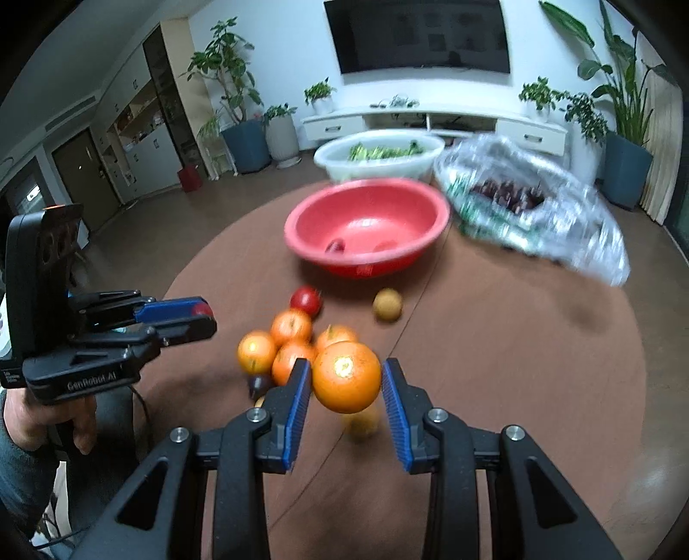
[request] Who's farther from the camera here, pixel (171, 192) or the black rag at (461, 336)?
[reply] black rag not visible
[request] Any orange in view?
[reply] yes
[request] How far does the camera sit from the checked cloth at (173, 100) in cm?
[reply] not in the image
